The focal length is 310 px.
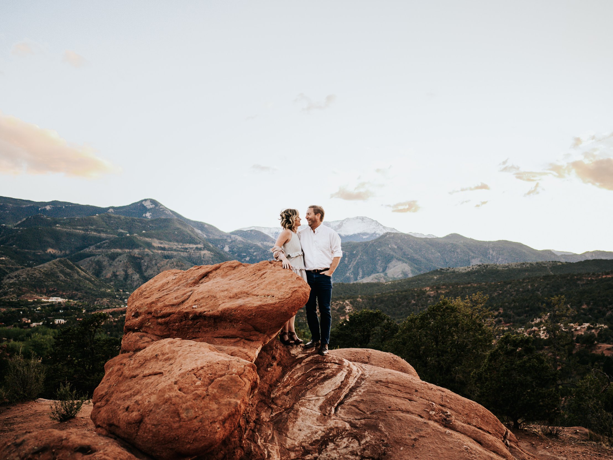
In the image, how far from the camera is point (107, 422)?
20.1 feet

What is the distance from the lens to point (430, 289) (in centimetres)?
7893

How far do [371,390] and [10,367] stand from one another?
30651 millimetres

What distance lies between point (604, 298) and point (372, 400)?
203 ft

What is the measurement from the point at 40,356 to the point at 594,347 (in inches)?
3293

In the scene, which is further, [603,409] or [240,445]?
[603,409]

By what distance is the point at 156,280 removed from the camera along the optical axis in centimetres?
1166

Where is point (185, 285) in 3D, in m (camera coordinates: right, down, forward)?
(-4.03, 1.90, 10.56)

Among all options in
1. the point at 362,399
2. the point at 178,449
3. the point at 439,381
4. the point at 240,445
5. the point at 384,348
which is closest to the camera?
the point at 178,449

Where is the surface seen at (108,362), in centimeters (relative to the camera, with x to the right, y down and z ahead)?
(-523, 352, 836)

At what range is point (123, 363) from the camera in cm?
760

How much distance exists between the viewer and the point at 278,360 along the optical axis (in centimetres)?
953

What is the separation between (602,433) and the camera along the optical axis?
1664 centimetres

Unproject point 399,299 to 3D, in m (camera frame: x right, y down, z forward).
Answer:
(22.84, 17.25, 75.67)

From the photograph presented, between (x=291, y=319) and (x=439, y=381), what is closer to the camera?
(x=291, y=319)

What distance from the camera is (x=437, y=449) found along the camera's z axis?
694 centimetres

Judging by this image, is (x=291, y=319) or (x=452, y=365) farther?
(x=452, y=365)

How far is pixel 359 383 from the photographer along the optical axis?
893 centimetres

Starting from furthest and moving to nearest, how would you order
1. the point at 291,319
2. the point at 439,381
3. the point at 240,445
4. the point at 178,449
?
the point at 439,381 → the point at 291,319 → the point at 240,445 → the point at 178,449

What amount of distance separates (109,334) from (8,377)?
5420 centimetres

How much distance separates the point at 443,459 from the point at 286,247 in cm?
624

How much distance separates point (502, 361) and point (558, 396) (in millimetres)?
3155

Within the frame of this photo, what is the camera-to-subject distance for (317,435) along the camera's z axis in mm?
7193
